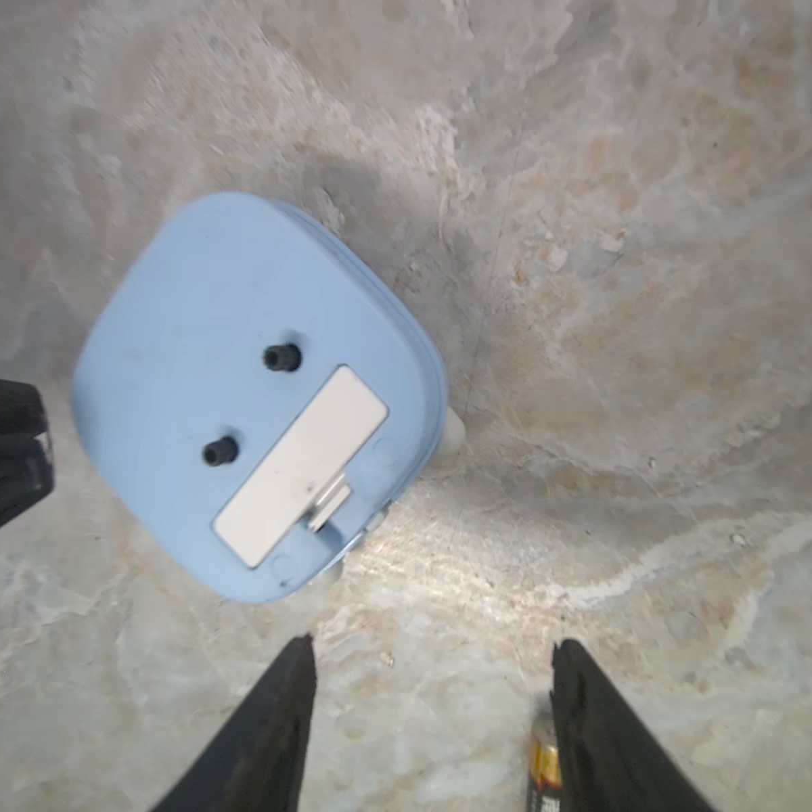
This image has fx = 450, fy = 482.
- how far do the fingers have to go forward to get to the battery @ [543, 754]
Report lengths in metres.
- 0.022 m
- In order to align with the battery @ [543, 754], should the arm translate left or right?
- right
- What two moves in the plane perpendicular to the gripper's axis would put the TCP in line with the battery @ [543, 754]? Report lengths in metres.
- right by 0.033 m, down by 0.072 m
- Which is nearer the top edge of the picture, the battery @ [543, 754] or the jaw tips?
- the jaw tips
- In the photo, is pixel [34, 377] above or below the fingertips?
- above
